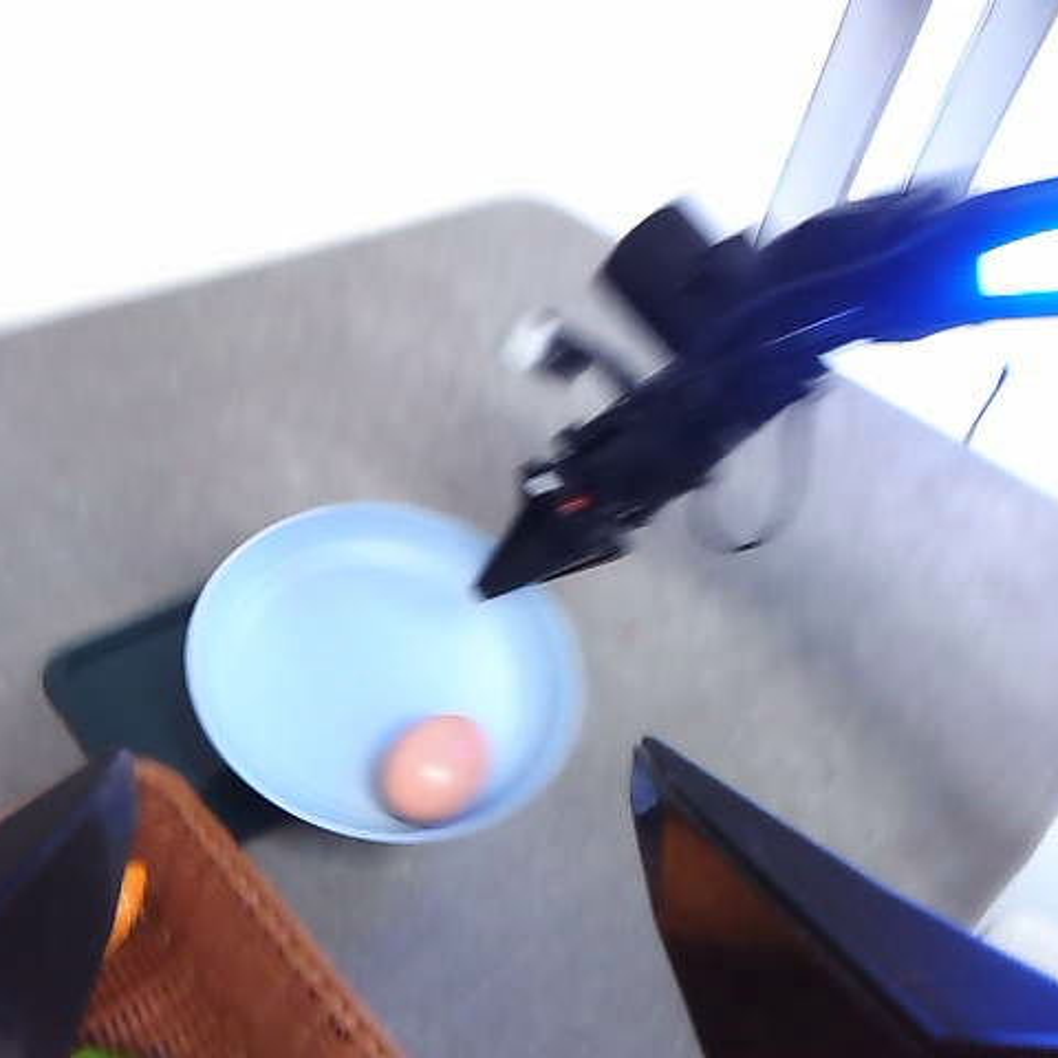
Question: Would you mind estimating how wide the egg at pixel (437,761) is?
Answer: The physical width of the egg at pixel (437,761) comes out to 0.057 m.

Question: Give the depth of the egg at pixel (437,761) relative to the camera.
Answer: The egg at pixel (437,761) lies at roughly 0.535 m from the camera.

